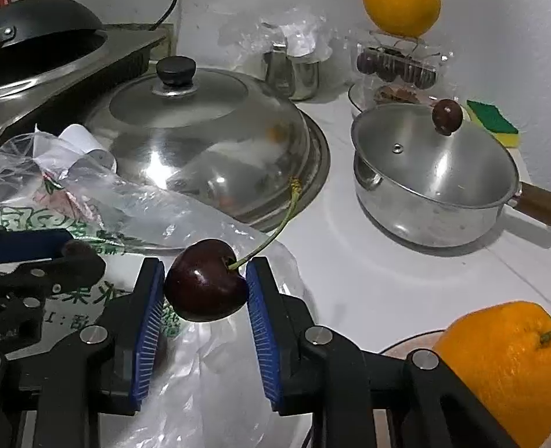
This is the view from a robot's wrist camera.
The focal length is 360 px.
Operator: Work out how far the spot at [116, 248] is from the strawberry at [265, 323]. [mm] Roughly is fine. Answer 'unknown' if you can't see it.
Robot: unknown
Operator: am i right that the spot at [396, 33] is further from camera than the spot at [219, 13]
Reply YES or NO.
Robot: NO
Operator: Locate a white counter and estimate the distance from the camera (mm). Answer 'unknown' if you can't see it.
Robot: [413, 282], 273 mm
